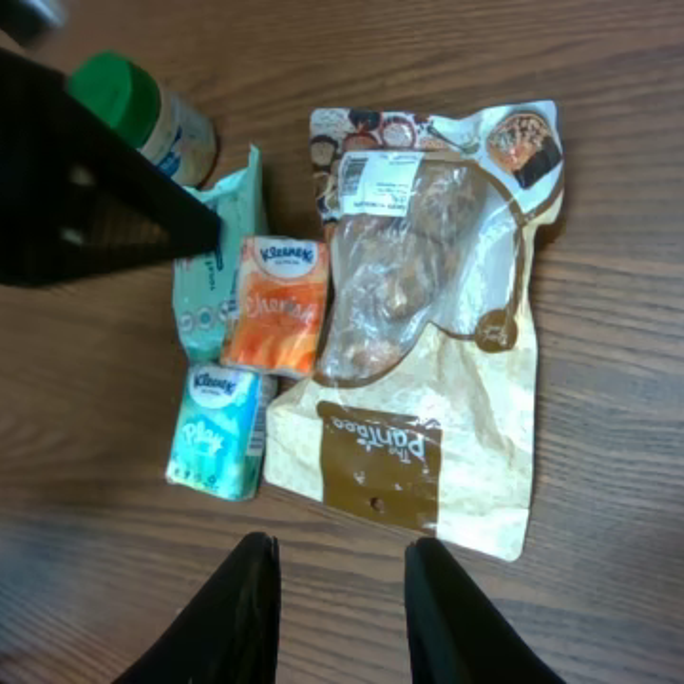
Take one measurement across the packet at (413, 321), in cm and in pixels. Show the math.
True size ≈ 21.6 cm
Edges: (392, 522), (435, 116)
Apparent size = √((435 - 392)² + (522 - 116)²) = 408 px
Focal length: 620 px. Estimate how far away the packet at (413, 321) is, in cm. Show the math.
Depth = focal length × true size / apparent size = 620 × 21.6 / 408 = 32.8 cm
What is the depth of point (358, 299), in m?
0.332
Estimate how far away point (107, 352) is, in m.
0.455
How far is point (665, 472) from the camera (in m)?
0.274
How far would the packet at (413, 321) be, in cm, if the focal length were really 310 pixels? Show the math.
Depth = focal length × true size / apparent size = 310 × 21.6 / 408 = 16.4 cm
